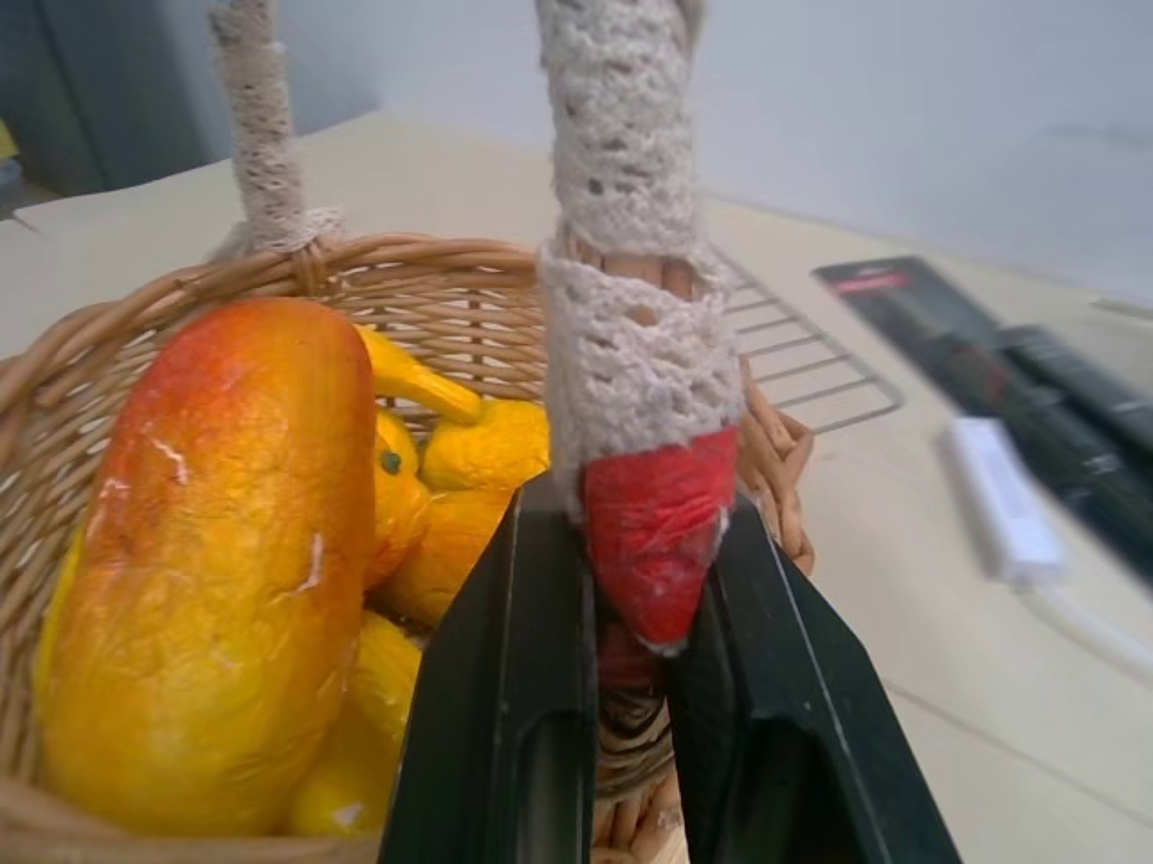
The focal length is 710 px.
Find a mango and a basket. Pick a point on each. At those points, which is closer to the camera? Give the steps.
Mango: pixel (199, 647), depth ≈ 11.2 cm
Basket: pixel (454, 301), depth ≈ 26.6 cm
Compare the depths: 11.2 < 26.6
Answer: mango
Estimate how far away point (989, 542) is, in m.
0.307
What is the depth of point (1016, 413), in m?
0.371
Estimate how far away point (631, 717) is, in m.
0.087
